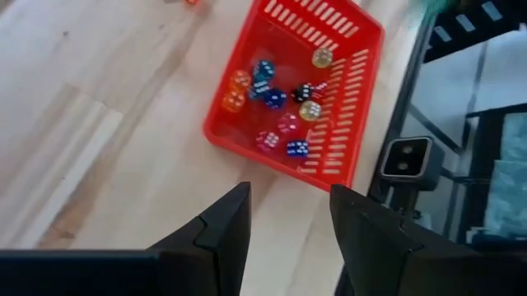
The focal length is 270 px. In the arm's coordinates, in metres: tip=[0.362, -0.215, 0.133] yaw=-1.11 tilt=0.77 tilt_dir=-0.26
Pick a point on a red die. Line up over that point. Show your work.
Red die: pixel (288, 126)
Spot straight below the gripper: (199, 200)
Error right in the picture: about 0.065 m
Error up in the picture: about 0.061 m
Picture right, in the arm's axes = (cos(yaw), sin(yaw)) = (cos(-1.11), sin(-1.11)) = (0.445, -0.896)
Picture up, in the arm's axes = (-sin(yaw), cos(yaw)) = (0.896, 0.445)
Move = error right * picture right + error up * picture up = 0.065 * (0.445, -0.896) + 0.061 * (0.896, 0.445) = (0.084, -0.031) m
New position = tip + move = (0.362, -0.215) + (0.084, -0.031) = (0.446, -0.246) m
Length of the move = sqrt(0.084^2 + (-0.031)^2) = 0.090 m
Already lined up (within 0.02 m)? 0.090 >= 0.02, so no
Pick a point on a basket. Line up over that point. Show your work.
Basket: pixel (291, 27)
Spot straight below the gripper: (199, 200)
Error right in the picture: about 0.070 m
Error up in the picture: about 0.156 m
Picture right, in the arm's axes = (cos(yaw), sin(yaw)) = (cos(-1.11), sin(-1.11)) = (0.445, -0.896)
Picture up, in the arm's axes = (-sin(yaw), cos(yaw)) = (0.896, 0.445)
Move = error right * picture right + error up * picture up = 0.070 * (0.445, -0.896) + 0.156 * (0.896, 0.445) = (0.171, 0.007) m
New position = tip + move = (0.362, -0.215) + (0.171, 0.007) = (0.533, -0.208) m
Length of the move = sqrt(0.171^2 + 0.007^2) = 0.171 m
Already lined up (within 0.02 m)? 0.171 >= 0.02, so no
